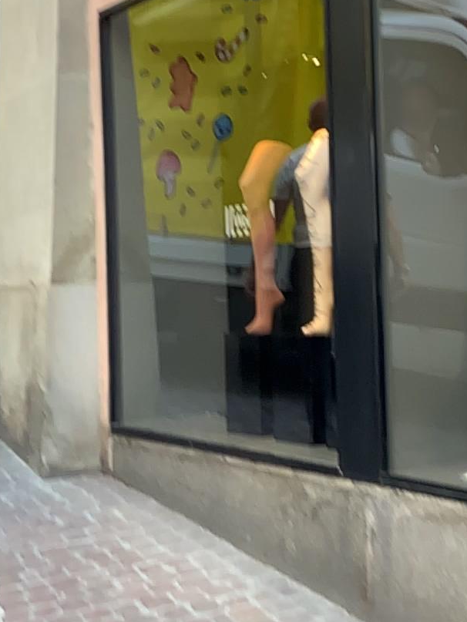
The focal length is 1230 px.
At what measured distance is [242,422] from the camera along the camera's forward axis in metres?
4.40

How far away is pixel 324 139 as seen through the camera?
3.68 meters

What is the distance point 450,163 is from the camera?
379 cm

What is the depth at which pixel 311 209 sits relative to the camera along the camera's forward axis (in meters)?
3.69

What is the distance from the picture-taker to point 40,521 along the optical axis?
4655 mm

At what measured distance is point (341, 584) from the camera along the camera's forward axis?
3.86m
